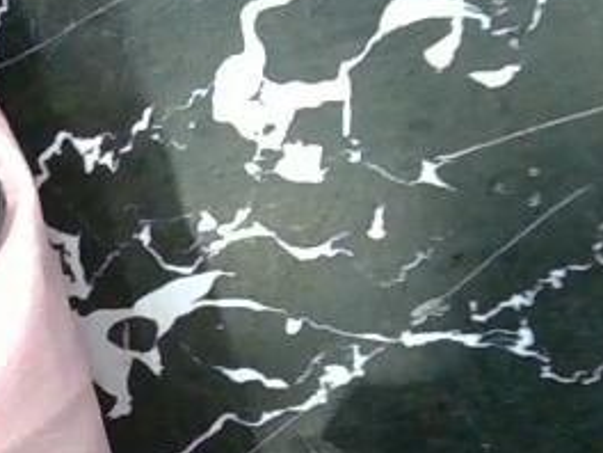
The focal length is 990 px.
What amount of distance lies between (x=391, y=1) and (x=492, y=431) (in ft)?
0.216

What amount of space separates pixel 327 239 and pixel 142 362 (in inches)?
1.55

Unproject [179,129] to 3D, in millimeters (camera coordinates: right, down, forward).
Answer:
(-21, -16, 170)

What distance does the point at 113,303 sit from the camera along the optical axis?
17.5 centimetres

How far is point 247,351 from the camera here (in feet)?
0.550

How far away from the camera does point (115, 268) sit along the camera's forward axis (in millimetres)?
174

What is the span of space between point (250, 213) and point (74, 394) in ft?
0.139

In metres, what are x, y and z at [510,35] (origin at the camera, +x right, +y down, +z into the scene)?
(0.028, -0.026, 0.154)

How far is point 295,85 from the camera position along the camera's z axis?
0.164 meters

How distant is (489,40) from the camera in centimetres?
15.5

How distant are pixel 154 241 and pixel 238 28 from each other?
38 mm

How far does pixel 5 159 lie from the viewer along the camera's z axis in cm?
14.5

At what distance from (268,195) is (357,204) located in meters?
0.015

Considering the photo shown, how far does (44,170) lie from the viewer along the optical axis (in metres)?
0.178

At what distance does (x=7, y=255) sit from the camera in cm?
14.0

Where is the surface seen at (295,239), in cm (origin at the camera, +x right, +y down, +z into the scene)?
(-0.1, 0.2, 16.4)

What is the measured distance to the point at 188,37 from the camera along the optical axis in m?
0.169

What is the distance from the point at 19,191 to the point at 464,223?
66 mm
